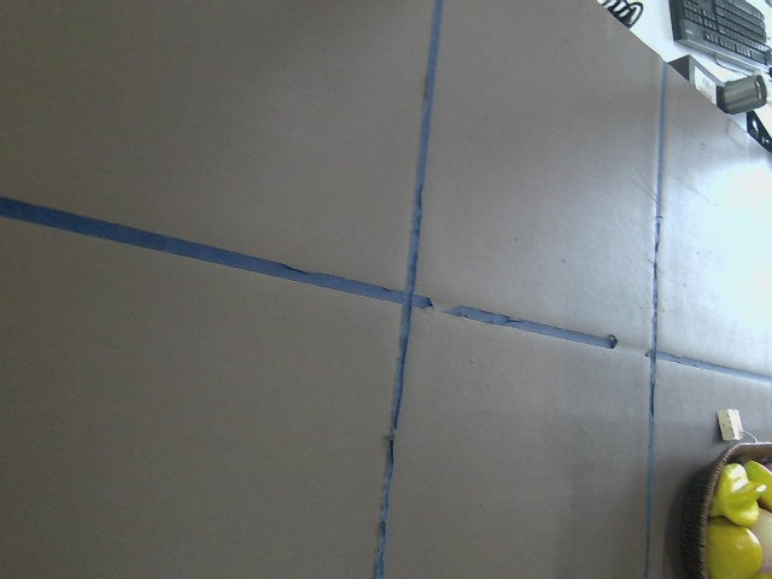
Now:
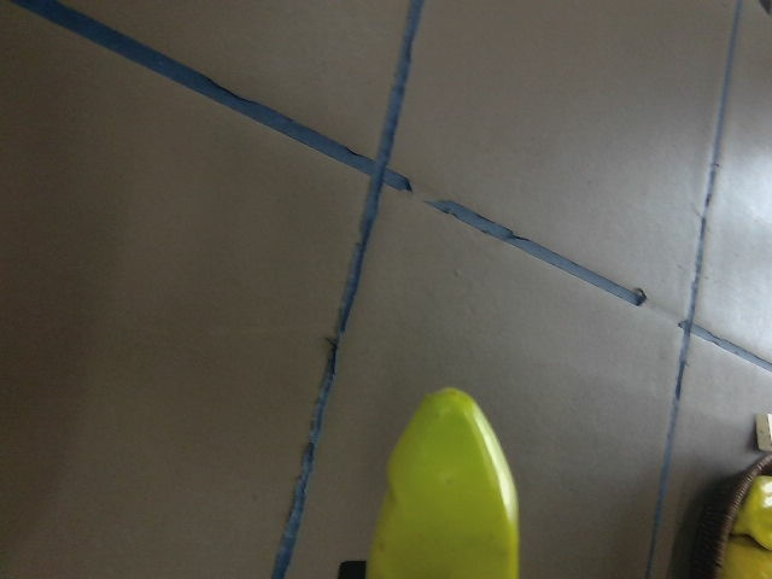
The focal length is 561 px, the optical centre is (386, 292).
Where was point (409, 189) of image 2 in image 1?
[431, 306]
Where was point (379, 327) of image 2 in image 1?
[422, 418]
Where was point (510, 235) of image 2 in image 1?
[508, 320]
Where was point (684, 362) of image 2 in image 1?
[654, 384]
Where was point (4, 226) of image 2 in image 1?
[166, 413]
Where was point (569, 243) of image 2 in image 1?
[553, 313]
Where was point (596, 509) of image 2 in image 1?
[599, 521]
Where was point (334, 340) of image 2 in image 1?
[390, 437]
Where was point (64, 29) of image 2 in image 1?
[186, 259]
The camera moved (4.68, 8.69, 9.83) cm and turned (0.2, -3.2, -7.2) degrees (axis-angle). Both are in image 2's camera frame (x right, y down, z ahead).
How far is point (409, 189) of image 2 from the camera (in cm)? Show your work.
Same point in image 1: (431, 306)
Lens distortion: small
With the camera's turn undone = (431, 306) rotated by (-0.2, 3.2, 7.2) degrees = (460, 316)
Shift in y = 316 − 189 = 127 px
Pixels from centre = 316 − 292 = 24 px
Depth = (focal length × move down − pixels from centre × move ahead) / shift = (561 × 8.69 − 24 × 9.83) / 127 = (4875.09 − 235.92) / 127 = 4639.17 / 127 = 36.5 cm
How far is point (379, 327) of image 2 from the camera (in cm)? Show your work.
Same point in image 1: (422, 418)
Lens distortion: small
With the camera's turn undone = (422, 418) rotated by (-0.2, 3.2, 7.2) degrees = (437, 426)
Shift in y = 426 − 327 = 99 px
Pixels from centre = 426 − 292 = 134 px
Depth = (focal length × move down − pixels from centre × move ahead) / shift = (561 × 8.69 − 134 × 9.83) / 99 = (4875.09 − 1317.22) / 99 = 3557.87 / 99 = 35.9 cm
